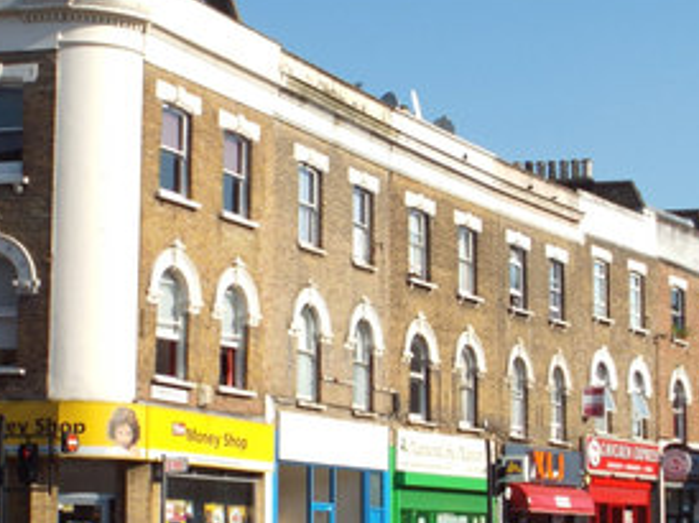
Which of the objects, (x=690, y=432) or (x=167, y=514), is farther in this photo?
(x=690, y=432)

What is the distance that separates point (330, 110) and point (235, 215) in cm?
472

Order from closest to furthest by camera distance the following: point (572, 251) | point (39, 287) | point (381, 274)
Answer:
point (39, 287) → point (381, 274) → point (572, 251)

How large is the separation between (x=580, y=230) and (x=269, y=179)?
1642 centimetres

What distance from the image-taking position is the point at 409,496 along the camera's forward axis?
40.7 meters

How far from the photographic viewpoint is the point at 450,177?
143 ft

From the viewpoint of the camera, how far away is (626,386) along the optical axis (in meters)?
52.2

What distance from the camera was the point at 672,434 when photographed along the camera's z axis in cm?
5501

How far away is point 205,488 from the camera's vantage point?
33.5 m

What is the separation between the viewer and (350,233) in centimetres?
3921

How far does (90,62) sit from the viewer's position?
3144cm

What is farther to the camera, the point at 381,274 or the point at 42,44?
the point at 381,274

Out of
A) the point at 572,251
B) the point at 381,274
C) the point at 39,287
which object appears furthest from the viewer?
the point at 572,251

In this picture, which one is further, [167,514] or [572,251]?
[572,251]

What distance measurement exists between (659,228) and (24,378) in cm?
2913

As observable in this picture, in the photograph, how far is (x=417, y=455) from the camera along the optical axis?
40666 mm

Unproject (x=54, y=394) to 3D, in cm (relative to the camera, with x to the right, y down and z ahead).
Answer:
(-520, 234, 3060)

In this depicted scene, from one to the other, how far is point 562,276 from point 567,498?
6.34 meters

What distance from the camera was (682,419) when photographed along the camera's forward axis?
183 feet

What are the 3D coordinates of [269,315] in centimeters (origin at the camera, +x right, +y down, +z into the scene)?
(-165, 110, 3573)

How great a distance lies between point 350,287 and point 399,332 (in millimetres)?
2376

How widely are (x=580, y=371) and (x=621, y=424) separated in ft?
10.8

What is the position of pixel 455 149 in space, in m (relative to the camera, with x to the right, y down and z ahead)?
(2.64, -2.80, 43.55)
